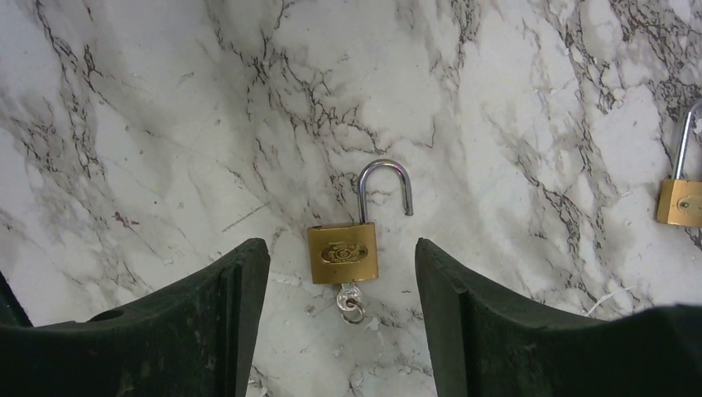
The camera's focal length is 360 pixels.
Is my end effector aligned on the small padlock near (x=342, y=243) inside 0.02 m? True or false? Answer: false
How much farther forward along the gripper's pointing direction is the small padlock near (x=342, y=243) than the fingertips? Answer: Ignoring sideways offset, the small padlock near (x=342, y=243) is ahead of the fingertips along the gripper's axis by 0.026 m.
